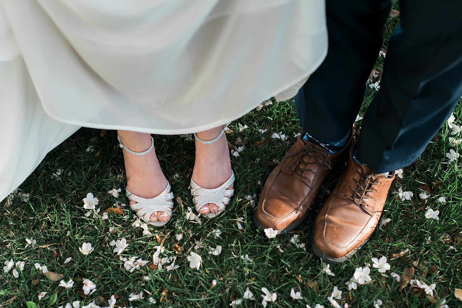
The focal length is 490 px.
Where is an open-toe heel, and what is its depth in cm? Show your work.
Pixel: (153, 202)
Endpoints: (119, 136), (160, 226)
Size in pixels = √((160 - 119)² + (226 - 136)²) = 99 px
Actual size ≈ 18.2 cm
Depth = focal length · actual size / size in pixels = 490 · 18.2 / 99 = 90.1 cm
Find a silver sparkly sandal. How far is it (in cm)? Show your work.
Pixel: (215, 193)
Endpoints: (211, 218), (224, 126)
Size in pixels = √((224 - 211)² + (218 - 126)²) = 93 px
Actual size ≈ 17.1 cm
Depth = focal length · actual size / size in pixels = 490 · 17.1 / 93 = 90.1 cm
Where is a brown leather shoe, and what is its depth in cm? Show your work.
Pixel: (350, 213)
Endpoints: (323, 260), (371, 170)
Size in pixels = √((371 - 323)² + (260 - 170)²) = 102 px
Actual size ≈ 17.7 cm
Depth = focal length · actual size / size in pixels = 490 · 17.7 / 102 = 85.0 cm
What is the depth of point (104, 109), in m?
0.76
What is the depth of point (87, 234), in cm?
90.0
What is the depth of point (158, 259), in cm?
86.5
